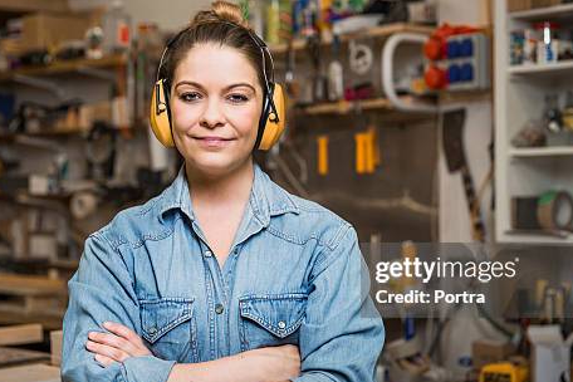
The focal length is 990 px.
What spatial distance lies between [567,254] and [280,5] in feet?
7.38

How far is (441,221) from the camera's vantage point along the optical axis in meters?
4.22

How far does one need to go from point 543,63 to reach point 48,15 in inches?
128

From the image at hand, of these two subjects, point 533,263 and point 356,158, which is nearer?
point 533,263

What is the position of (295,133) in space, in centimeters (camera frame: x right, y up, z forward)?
(4, 27, 460)

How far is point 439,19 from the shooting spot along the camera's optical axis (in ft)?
13.8

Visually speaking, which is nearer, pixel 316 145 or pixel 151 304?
pixel 151 304

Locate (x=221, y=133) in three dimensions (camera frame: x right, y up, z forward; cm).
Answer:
(-11, 10, 169)

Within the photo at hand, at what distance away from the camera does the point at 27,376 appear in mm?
2396

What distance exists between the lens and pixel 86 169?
586 centimetres

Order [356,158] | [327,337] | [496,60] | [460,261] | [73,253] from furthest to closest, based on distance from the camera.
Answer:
[73,253]
[356,158]
[496,60]
[460,261]
[327,337]

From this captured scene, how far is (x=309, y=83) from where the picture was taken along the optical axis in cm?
435

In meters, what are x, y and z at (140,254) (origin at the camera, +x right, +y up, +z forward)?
(-0.26, -0.11, 1.74)

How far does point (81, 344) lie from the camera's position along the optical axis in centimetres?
164

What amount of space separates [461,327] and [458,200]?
53cm

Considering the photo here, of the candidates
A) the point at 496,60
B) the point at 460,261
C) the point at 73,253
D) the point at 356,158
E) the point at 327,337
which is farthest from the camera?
the point at 73,253

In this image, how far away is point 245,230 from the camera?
174 cm

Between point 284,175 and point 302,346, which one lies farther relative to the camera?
point 284,175

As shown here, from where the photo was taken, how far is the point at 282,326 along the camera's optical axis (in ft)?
5.55

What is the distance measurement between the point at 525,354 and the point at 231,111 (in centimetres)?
231

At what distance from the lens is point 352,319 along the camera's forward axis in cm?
166

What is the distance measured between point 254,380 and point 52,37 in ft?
14.8

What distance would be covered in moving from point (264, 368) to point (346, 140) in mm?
2828
